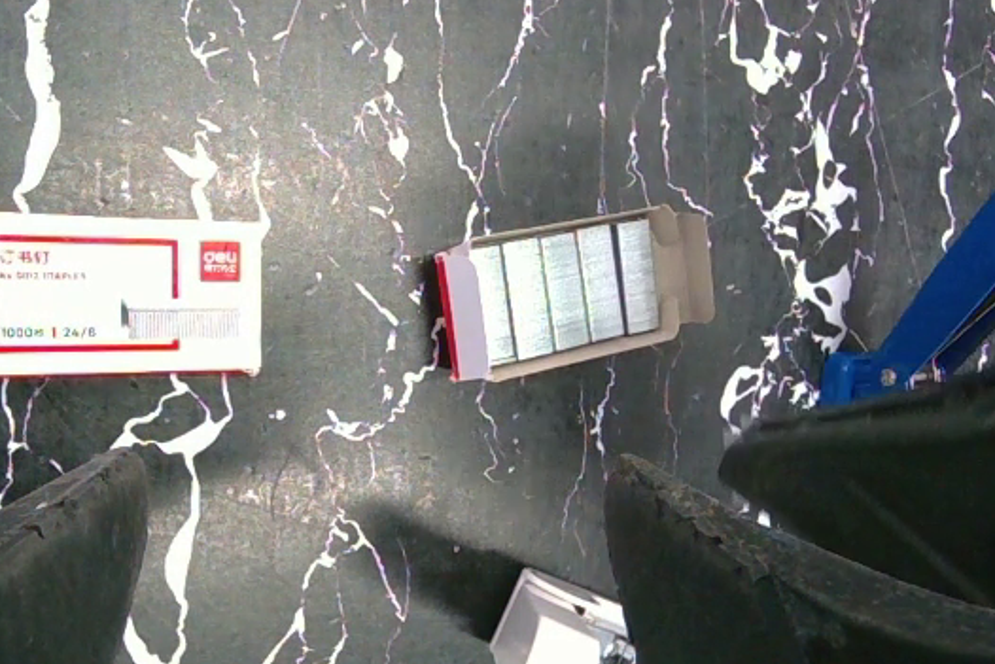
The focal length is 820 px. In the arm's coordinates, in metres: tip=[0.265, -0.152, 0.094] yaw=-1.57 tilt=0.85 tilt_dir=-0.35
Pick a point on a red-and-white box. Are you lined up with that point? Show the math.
Red-and-white box: pixel (103, 296)
Spot straight below the gripper: (269, 413)
Error right in the picture ≈ -0.044 m
Error up in the picture ≈ 0.032 m
Picture right, in the arm's axes = (cos(yaw), sin(yaw)) = (cos(-1.57), sin(-1.57)) = (0.001, -1.000)
Picture up, in the arm's axes = (-sin(yaw), cos(yaw)) = (1.000, 0.001)
Move = error right · picture right + error up · picture up = -0.044 · (0.001, -1.000) + 0.032 · (1.000, 0.001) = (0.032, 0.044) m
Goal = tip + move = (0.265, -0.152) + (0.032, 0.044) = (0.297, -0.108) m
Length of the move = √(0.032² + 0.044²) = 0.054 m
Lined up (within 0.02 m)? 0.054 ≥ 0.02, so no
